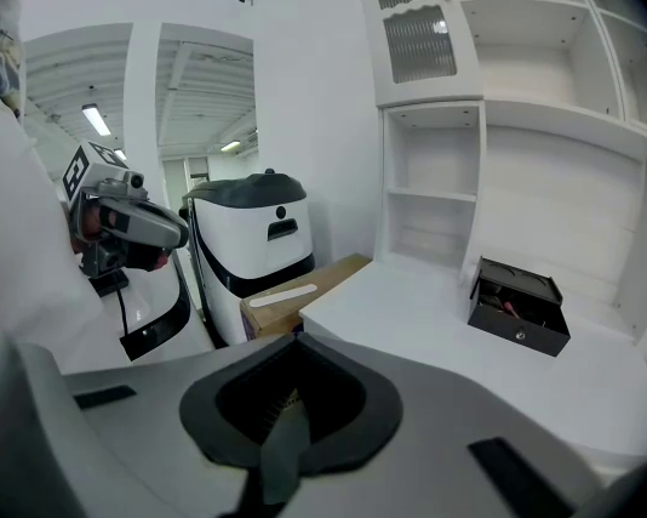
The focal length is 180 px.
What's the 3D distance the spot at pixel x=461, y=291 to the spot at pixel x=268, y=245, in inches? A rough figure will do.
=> 27
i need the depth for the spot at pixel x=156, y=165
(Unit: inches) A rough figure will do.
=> 31
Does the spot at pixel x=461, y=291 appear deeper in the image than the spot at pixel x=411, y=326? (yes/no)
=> yes
